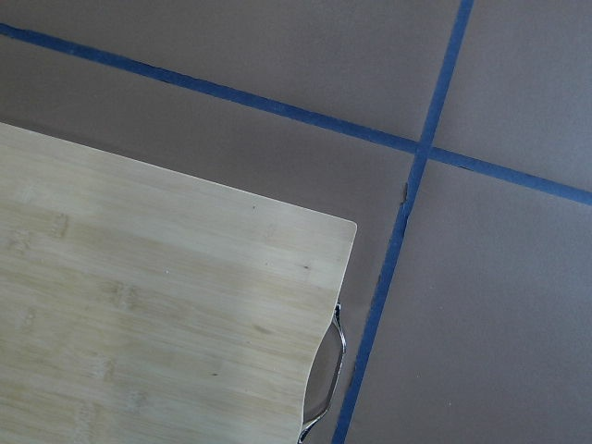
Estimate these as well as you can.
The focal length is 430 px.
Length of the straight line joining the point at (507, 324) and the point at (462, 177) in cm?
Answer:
12.9
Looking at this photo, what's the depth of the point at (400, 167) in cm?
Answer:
35.1
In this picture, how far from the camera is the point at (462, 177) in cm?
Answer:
35.4
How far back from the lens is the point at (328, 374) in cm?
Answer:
35.1
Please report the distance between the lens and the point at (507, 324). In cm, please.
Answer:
35.7
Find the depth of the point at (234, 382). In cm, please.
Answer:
33.8
